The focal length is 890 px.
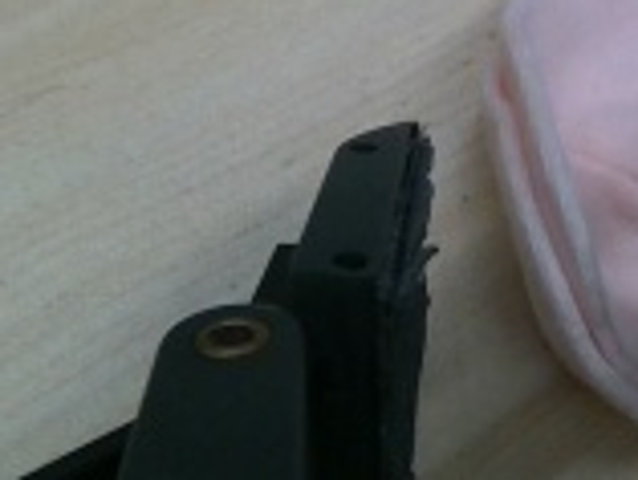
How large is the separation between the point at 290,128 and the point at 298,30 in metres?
0.017

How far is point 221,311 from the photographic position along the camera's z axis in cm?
7.7

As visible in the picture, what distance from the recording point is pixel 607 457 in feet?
0.370

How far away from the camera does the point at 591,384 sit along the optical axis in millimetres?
111

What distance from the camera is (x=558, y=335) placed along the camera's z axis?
10.9 cm

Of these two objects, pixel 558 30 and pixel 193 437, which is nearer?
pixel 193 437

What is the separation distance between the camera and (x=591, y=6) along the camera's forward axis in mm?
120

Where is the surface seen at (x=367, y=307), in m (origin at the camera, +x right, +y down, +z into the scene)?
(0.004, 0.005, 0.074)

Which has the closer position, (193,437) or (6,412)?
(193,437)

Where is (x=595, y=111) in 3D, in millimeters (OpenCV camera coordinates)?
(37, -17, 114)

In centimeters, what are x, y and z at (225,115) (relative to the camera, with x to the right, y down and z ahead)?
(-1.3, -1.8, 13.1)

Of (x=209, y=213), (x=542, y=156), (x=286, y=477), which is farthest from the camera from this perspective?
(x=209, y=213)

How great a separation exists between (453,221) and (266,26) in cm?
4.3

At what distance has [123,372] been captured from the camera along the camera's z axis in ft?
0.386

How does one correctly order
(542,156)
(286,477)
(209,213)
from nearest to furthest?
(286,477), (542,156), (209,213)

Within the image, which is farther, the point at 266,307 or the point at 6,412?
the point at 6,412

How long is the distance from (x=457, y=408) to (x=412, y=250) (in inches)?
1.55

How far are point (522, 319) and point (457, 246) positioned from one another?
1.5 centimetres

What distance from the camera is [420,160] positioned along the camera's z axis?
0.310 ft

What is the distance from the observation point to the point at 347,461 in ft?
0.259

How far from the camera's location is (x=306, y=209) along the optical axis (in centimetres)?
12.5
